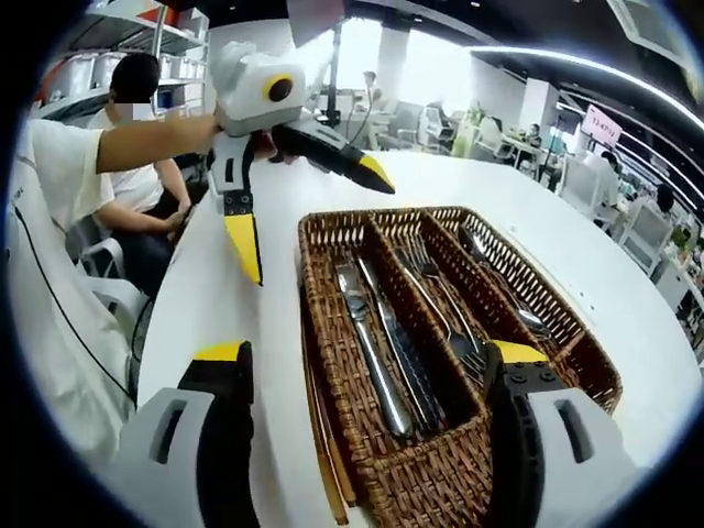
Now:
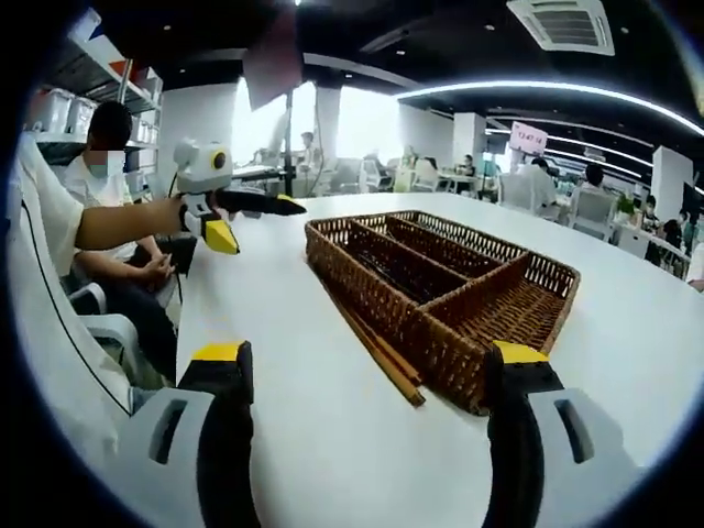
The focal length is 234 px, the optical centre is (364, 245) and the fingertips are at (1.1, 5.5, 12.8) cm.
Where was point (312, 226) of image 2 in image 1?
[312, 221]
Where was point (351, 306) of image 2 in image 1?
[313, 360]
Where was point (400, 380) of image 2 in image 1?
[332, 498]
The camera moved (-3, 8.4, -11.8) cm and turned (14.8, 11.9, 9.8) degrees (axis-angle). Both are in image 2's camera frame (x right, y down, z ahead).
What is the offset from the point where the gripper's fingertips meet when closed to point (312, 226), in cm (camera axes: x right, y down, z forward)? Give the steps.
Same point in image 1: (312, 221)
Lens distortion: small
Without the rotation = (312, 221) rotated by (-14.8, -11.9, -9.8) degrees = (258, 297)
Shift in y = 297 − 226 = 71 px
Pixels from centre = 297 − 245 = 52 px
Depth = (focal length × move down − pixels from centre × move ahead) / shift = (234 × 8.4 − 52 × (-11.8)) / 71 = (1965.6 − (-613.6)) / 71 = 2579.2 / 71 = 36.3 cm
Right of the camera ≈ -8.1 cm
Down from the camera ≈ -3.1 cm
Offset = (right, down, depth) − fingertips = (-8.1, -3.1, 36.3) − (1.1, 5.5, 12.8) = (-9.2, -8.6, 23.5) cm
Between the fingers? no
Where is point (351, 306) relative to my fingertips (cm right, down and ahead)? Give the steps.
Same point in image 1: (313, 360)
Lens distortion: too large to triangulate
Estimated depth ≈ 24.1 cm
Right of the camera ≈ -1.4 cm
Down from the camera ≈ 6.5 cm
Offset = (right, down, depth) − fingertips = (-1.4, 6.5, 24.1) − (1.1, 5.5, 12.8) = (-2.5, 1.0, 11.3) cm
Between the fingers? no
